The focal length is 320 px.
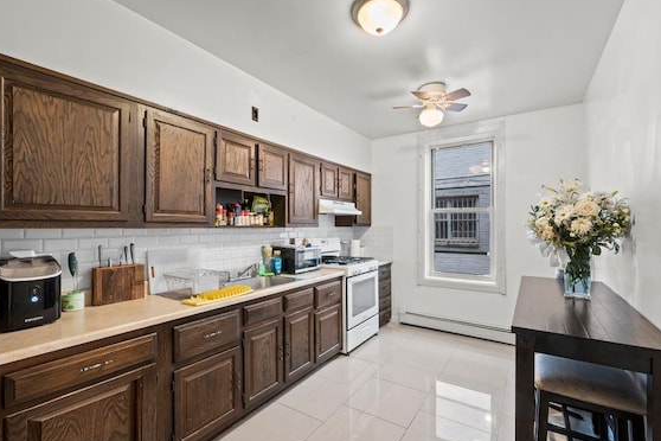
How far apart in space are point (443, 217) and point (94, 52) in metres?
3.98

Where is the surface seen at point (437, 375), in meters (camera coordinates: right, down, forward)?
(1.01, 1.46, 2.97)

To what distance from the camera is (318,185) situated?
3.59 m

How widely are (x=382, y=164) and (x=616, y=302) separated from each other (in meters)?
3.32

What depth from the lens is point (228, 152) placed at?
2.54 metres

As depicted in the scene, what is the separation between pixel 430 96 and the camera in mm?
2815

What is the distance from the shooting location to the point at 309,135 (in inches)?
141

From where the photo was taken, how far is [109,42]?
1885mm

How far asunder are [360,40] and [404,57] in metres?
0.43

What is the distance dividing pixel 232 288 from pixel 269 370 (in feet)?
2.41

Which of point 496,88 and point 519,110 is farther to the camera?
point 519,110

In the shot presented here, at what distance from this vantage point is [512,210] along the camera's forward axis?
3.78 meters

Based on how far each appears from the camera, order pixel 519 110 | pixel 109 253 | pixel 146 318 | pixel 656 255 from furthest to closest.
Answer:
pixel 519 110
pixel 109 253
pixel 146 318
pixel 656 255

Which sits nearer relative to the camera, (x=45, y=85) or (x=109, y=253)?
(x=45, y=85)

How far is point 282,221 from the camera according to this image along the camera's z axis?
3118 millimetres

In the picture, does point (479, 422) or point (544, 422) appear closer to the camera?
point (544, 422)

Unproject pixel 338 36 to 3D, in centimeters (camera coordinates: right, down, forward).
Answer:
(5, -129, 223)

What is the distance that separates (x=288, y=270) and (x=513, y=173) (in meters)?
2.87

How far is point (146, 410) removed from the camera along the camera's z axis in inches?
65.3

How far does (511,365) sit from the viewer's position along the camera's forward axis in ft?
10.4

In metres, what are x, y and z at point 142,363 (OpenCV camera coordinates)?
(-1.00, 0.76, 1.65)

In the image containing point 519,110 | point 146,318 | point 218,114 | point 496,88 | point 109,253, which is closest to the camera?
point 146,318

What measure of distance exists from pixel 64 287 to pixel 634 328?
2921 millimetres
